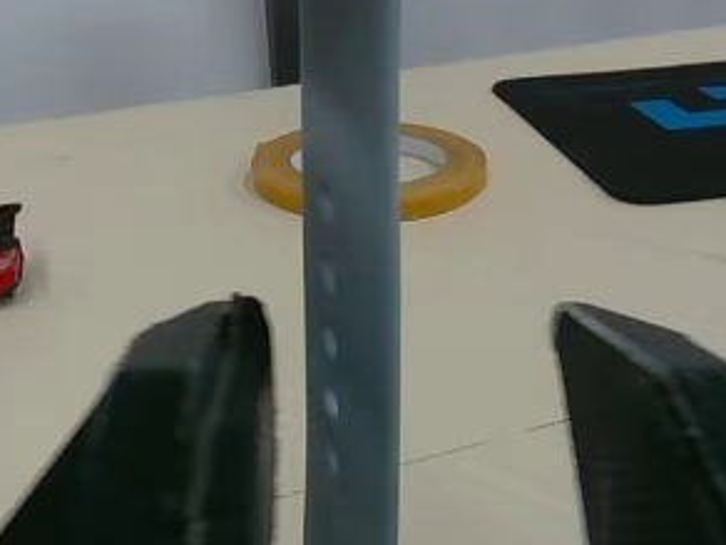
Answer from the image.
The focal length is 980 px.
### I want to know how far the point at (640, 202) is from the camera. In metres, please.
0.444 m

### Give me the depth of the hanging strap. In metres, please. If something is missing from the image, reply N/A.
0.107 m

